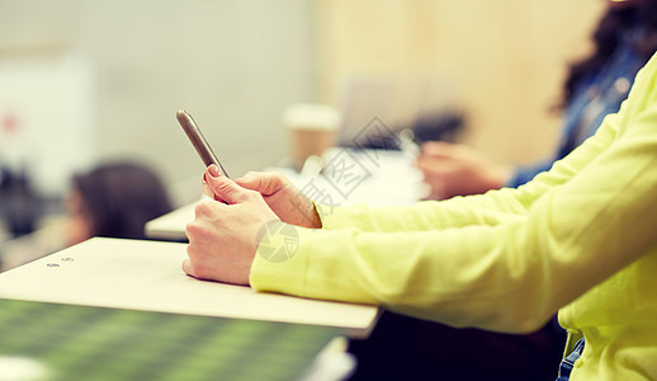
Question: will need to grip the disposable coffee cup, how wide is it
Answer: 0.11 meters or so.

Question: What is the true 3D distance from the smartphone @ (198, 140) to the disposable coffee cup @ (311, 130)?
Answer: About 1.01 meters apart.

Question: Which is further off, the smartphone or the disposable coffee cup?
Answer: My answer is the disposable coffee cup.

